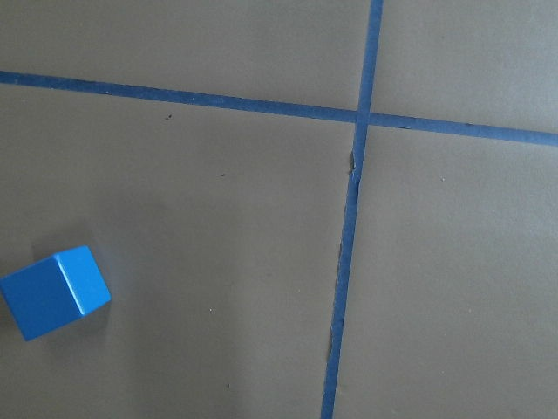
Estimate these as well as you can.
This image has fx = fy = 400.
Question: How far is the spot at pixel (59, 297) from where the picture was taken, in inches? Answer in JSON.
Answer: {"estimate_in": 11.3}

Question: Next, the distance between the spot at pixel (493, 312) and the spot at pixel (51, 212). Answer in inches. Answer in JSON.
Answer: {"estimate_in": 14.9}

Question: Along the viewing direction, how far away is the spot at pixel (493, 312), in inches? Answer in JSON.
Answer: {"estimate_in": 13.3}

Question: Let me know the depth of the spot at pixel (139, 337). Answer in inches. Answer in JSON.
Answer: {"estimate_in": 13.3}

